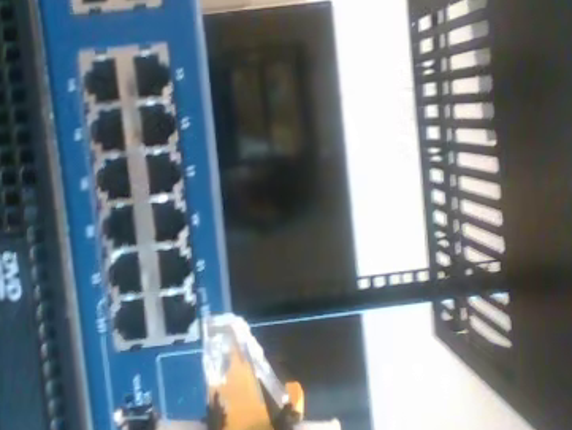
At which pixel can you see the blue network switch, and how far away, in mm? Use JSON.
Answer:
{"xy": [157, 376], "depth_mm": 285}

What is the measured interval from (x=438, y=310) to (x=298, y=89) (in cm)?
26.5

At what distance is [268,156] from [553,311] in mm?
488

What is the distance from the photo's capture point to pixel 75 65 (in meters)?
0.273

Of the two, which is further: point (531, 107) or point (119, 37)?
point (531, 107)

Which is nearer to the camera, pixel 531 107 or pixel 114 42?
pixel 114 42

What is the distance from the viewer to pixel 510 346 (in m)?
0.532

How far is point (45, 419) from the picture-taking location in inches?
10.72

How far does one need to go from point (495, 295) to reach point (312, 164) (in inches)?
15.02

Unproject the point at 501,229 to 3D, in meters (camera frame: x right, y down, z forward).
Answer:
(0.116, 0.008, 0.524)

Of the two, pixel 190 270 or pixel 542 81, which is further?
pixel 542 81

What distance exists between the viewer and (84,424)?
276 mm

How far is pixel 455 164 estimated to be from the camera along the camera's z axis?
1.983 feet

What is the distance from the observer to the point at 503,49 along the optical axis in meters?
0.485

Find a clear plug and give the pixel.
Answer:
(224,348)

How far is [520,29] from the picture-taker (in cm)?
45.6

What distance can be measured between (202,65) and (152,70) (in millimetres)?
14

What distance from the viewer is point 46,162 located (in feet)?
0.870

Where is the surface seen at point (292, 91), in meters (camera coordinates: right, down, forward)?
(0.006, -0.112, 0.876)
